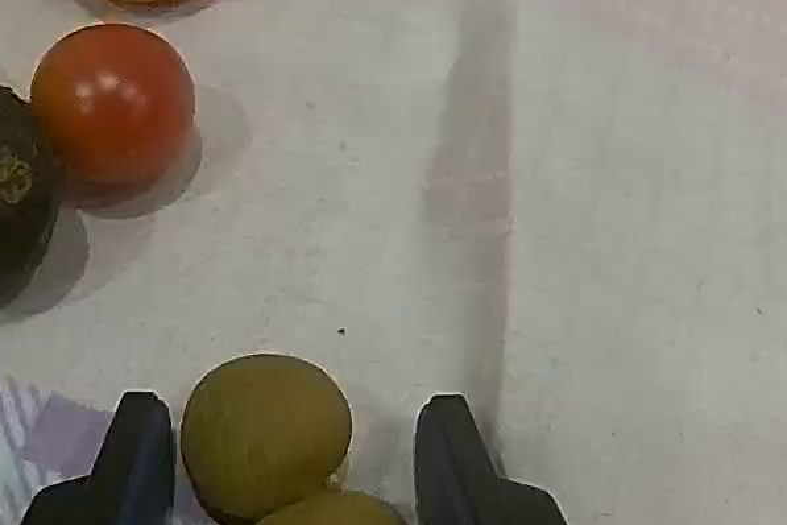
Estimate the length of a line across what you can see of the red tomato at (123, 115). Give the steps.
Real span ≈ 3.0 cm
Edge pixels: (77, 30), (157, 176)
Span in pixels = √((157 - 77)² + (176 - 30)²) = 166 px
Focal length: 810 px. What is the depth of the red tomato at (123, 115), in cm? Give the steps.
Depth = focal length · real span / span in pixels = 810 · 3.0 / 166 = 14.6 cm
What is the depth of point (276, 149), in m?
0.16
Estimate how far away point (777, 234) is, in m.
0.14
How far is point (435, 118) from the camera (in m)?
0.16
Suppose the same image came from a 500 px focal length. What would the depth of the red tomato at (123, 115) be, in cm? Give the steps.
Depth = focal length · real span / span in pixels = 500 · 3.0 / 166 = 9.0 cm
